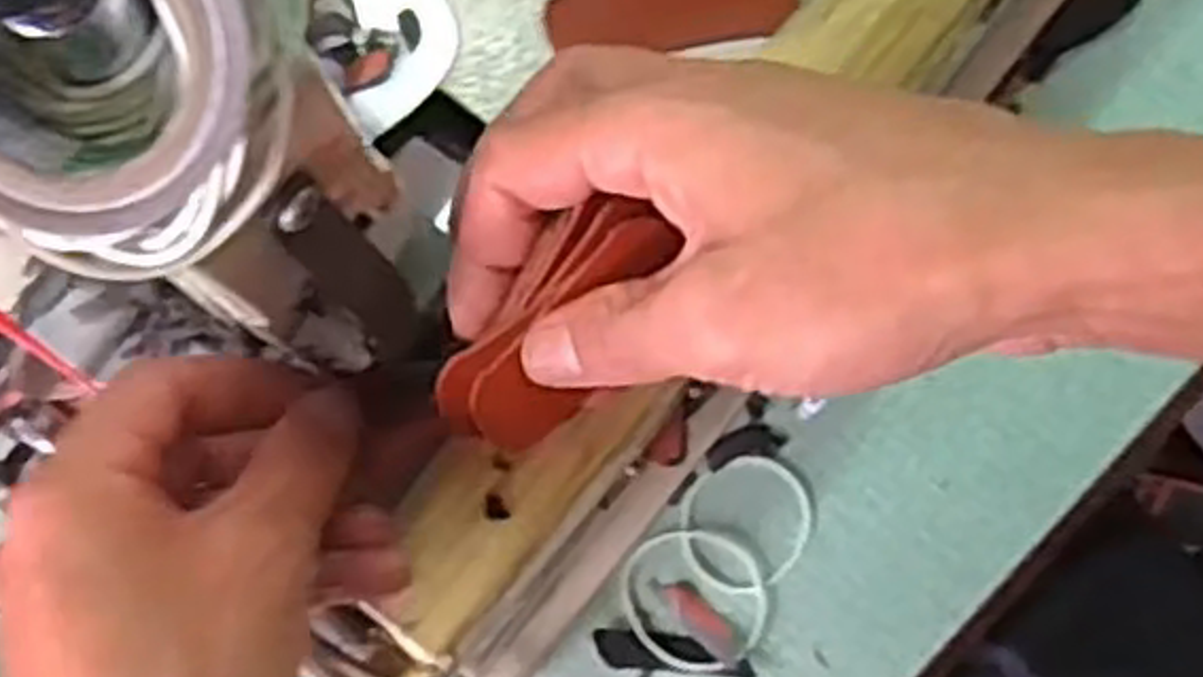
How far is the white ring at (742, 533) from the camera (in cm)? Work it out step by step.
Edges: (761, 451), (761, 600)
Real span ≈ 5.4 cm
Span in the image = 600 - 451 = 149 px
Focal length ≈ 1380 px
Depth = focal length * real span / span in the image = 1380 * 5.4 / 149 = 50.0 cm
